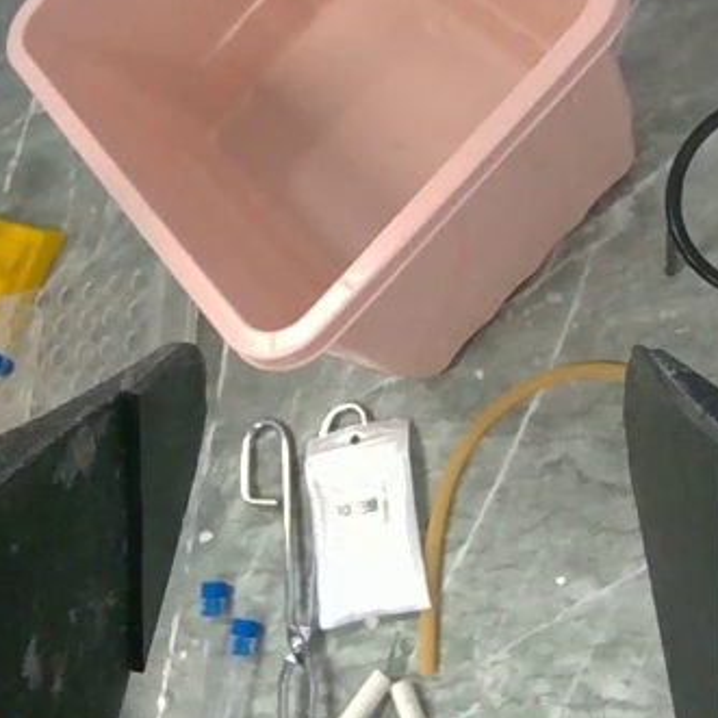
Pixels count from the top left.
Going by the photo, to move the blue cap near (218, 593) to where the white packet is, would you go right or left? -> Right.
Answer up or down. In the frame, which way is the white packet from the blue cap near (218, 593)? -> Up.
